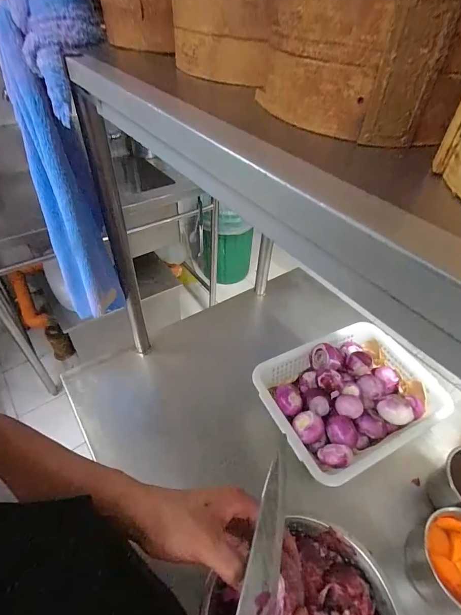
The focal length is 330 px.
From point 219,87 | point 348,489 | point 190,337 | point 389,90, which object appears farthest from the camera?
point 190,337

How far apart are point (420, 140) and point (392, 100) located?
0.026m

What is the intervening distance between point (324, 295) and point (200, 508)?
0.671 m

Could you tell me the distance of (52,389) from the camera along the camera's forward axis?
1.684 m

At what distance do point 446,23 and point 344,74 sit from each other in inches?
1.60

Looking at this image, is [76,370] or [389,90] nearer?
[389,90]

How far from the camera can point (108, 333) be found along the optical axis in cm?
145.4

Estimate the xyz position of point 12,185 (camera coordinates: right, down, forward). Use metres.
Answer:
(-0.848, -0.474, 1.298)

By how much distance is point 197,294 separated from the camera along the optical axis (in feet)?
7.142

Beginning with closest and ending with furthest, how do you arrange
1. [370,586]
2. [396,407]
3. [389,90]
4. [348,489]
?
[389,90]
[370,586]
[396,407]
[348,489]

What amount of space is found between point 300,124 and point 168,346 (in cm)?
68.2

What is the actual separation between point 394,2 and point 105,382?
0.707 metres

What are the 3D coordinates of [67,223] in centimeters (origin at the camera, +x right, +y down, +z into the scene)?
(-24.6, -12.7, 50.2)

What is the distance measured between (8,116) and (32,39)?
3.733ft

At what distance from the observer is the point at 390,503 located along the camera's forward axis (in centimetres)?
61.7

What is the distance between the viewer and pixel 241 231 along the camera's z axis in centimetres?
197.5

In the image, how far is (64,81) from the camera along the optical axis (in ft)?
1.093

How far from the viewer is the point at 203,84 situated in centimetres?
26.9

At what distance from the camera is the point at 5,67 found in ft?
1.236

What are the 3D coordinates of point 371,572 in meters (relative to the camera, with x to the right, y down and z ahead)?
(0.180, 0.338, 0.418)

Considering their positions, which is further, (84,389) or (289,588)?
(84,389)

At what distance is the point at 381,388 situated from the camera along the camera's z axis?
63.5cm

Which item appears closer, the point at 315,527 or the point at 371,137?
the point at 371,137
